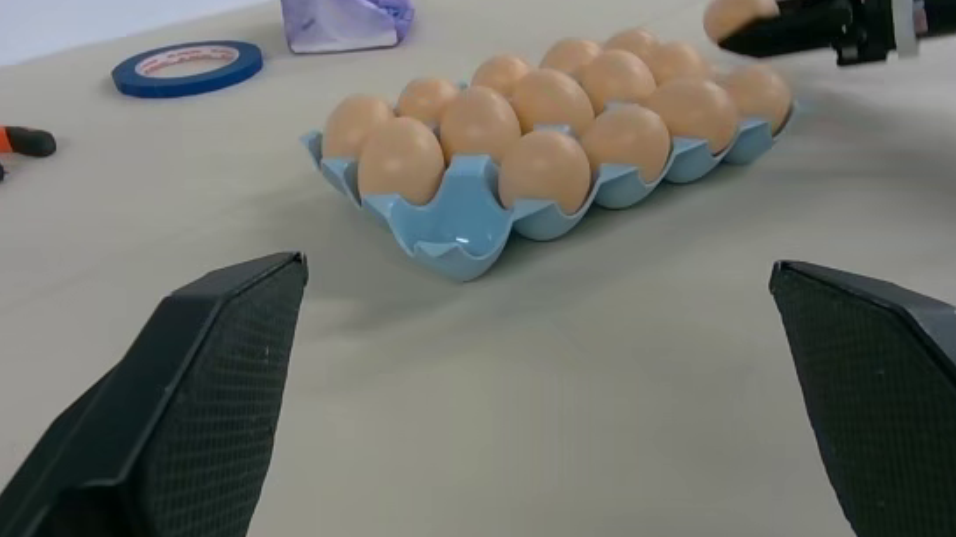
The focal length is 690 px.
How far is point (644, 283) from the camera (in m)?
0.293
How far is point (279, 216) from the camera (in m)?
0.355
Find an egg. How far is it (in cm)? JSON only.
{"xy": [404, 158], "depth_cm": 30.6}
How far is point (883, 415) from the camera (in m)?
0.076
